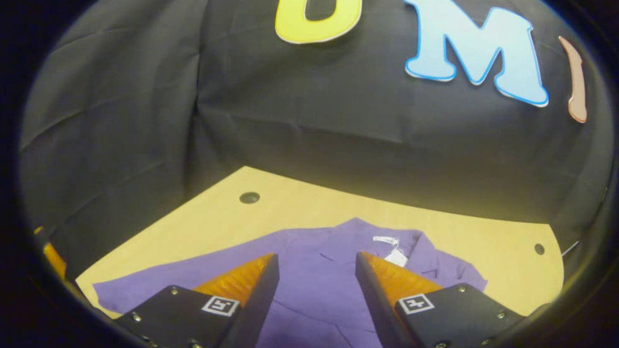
Prompt: whether pixel <251, 21> is farther from the viewer than the white tag at <396, 257>
(1) No (2) Yes
Response: (2) Yes

Prompt: Give me the depth of the wooden table at <305, 209>.
(1) 208.9 cm (2) 98.4 cm (3) 443.3 cm (4) 46.4 cm
Response: (4) 46.4 cm

Prompt: Now determine: pixel <374, 104> or the purple collared shirt at <318, 275>, which is farther from the camera?
(1) pixel <374, 104> (2) the purple collared shirt at <318, 275>
Response: (1) pixel <374, 104>

Prompt: What's the depth of pixel <161, 78> in this frame?
(1) 100.3 cm (2) 61.7 cm (3) 265.7 cm (4) 163.3 cm
Response: (2) 61.7 cm

Prompt: Roughly how far is pixel <374, 104> from the white tag at <396, 257> in the actual scene?
(1) 8.1 cm (2) 37.2 cm (3) 17.3 cm
Response: (2) 37.2 cm

Prompt: Tell me the distance from the viewpoint to pixel <374, 80>.
(1) 75.8 cm (2) 39.7 cm
Response: (2) 39.7 cm

